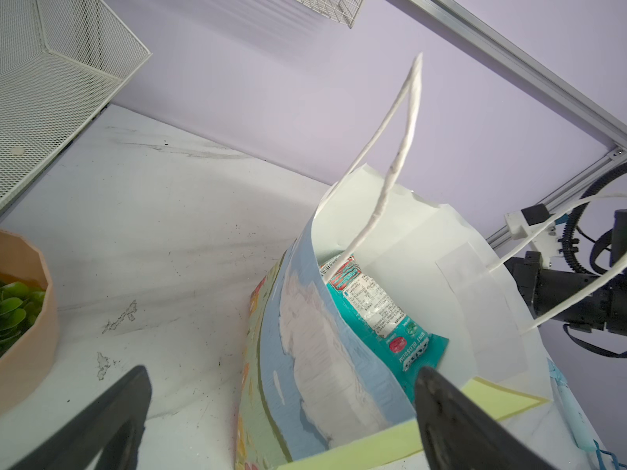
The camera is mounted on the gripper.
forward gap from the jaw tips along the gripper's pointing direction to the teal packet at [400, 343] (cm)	12.3
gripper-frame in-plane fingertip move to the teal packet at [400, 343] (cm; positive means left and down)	[-11.3, 12.2]
